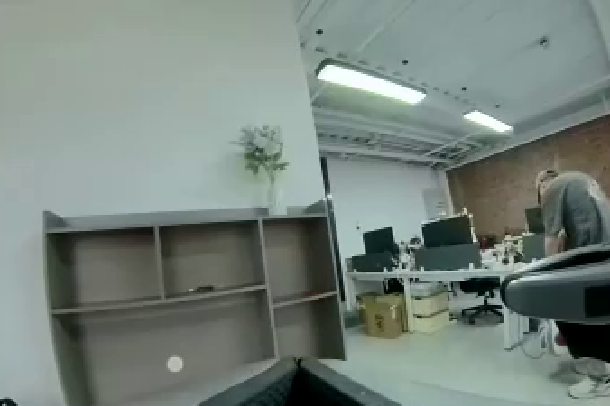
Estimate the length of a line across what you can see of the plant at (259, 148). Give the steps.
Real span ≈ 16.7 cm
Edge pixels: (255, 126), (265, 174)
Apparent span = √((265 - 255)² + (174 - 126)²) = 49 px
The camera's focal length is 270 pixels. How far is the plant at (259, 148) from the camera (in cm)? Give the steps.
Depth = focal length × real span / apparent span = 270 × 16.7 / 49 = 92.0 cm
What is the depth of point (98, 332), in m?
0.716
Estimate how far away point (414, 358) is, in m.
2.610
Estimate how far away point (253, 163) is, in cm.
90.2
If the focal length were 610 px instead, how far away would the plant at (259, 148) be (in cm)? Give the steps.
Depth = focal length × real span / apparent span = 610 × 16.7 / 49 = 207.9 cm
